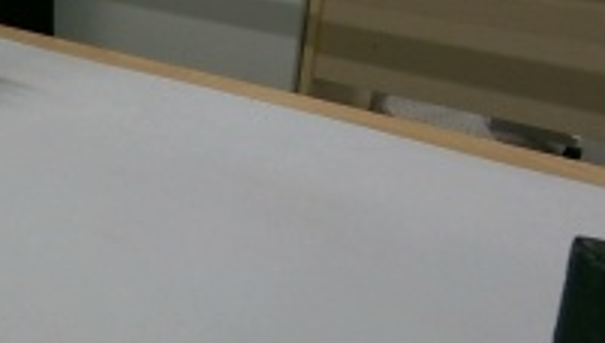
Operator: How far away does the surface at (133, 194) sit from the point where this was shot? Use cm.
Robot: Around 33.4 centimeters.
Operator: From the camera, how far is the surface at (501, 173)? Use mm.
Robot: 419 millimeters or so.
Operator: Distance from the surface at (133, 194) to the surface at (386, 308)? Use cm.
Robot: Approximately 14.3 centimeters.
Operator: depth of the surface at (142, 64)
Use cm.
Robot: Somewhere near 60.6 centimeters.
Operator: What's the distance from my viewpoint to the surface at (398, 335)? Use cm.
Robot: About 25.9 centimeters from the camera.
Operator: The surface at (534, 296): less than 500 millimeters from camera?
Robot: yes
